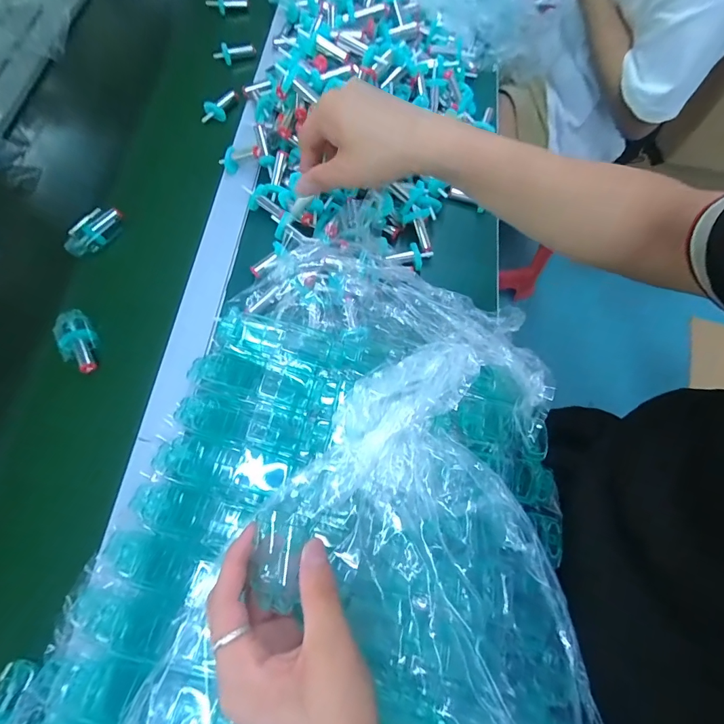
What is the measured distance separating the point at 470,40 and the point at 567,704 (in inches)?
28.50

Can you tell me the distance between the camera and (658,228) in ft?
1.006

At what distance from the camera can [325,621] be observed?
0.214 meters

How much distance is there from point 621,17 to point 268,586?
0.873 m

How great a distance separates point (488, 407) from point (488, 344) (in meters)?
0.063

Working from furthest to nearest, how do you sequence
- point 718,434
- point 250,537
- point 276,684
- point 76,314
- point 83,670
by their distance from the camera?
point 76,314 > point 718,434 > point 83,670 > point 250,537 > point 276,684

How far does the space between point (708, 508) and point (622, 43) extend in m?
0.692

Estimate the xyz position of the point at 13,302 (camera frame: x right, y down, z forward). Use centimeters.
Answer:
(-73.4, -12.7, 81.5)

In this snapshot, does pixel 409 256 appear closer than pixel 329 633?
No

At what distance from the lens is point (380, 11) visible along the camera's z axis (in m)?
0.437

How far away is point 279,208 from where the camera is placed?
440 mm

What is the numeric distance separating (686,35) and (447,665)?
2.508 feet

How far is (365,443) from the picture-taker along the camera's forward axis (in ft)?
1.009

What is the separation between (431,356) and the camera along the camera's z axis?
350 millimetres

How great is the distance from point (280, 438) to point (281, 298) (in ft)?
0.440

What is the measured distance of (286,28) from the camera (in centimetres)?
56.4

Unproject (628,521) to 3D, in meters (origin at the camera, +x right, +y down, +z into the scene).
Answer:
(0.251, 0.151, 0.365)

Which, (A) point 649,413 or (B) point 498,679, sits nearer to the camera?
(B) point 498,679

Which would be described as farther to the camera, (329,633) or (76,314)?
(76,314)

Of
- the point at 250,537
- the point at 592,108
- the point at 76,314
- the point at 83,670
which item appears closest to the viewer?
the point at 250,537

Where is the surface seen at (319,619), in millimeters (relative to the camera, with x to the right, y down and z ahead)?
(-24, 143, 215)

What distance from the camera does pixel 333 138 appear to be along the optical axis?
30.9 centimetres

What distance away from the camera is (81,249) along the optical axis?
43.7cm
